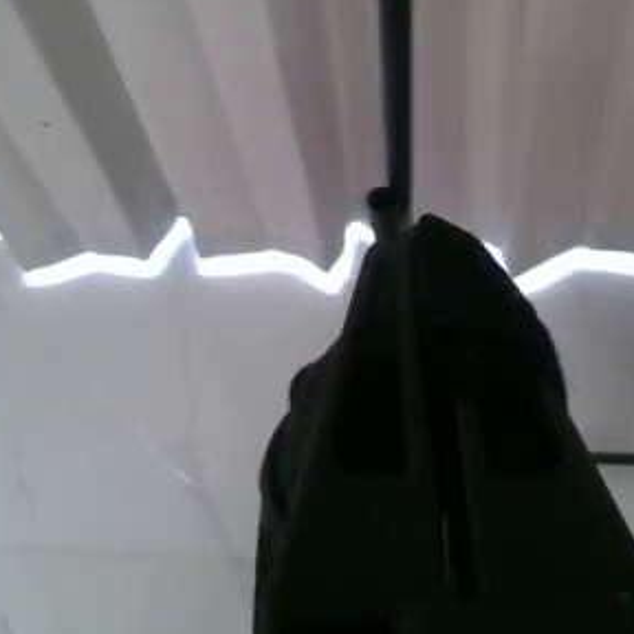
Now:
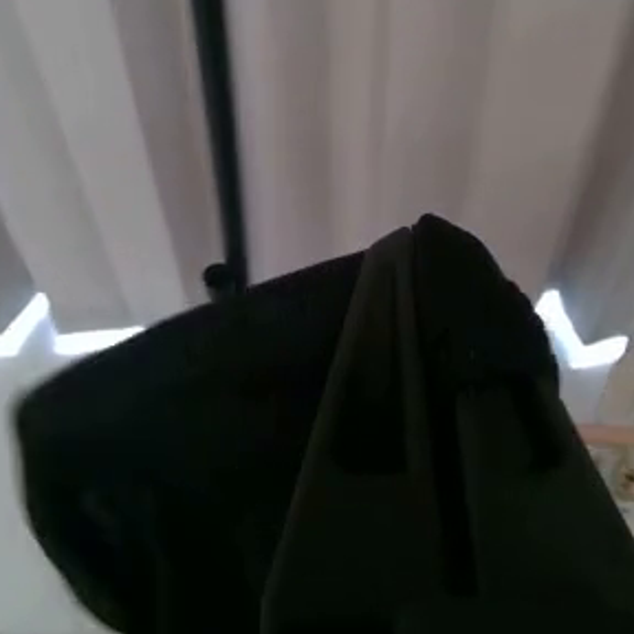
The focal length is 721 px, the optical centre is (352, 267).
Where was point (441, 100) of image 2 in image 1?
[590, 18]
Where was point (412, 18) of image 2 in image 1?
out of view
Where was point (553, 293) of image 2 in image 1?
out of view
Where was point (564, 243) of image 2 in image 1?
out of view
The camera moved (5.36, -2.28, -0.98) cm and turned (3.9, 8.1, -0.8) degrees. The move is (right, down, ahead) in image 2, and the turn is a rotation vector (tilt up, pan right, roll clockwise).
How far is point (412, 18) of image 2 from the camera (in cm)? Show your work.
Same point in image 1: out of view, so can't triangulate
Depth by eye ≈ 86.1 cm
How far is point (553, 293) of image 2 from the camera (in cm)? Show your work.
Same point in image 1: out of view, so can't triangulate
Depth by eye ≈ 135.0 cm
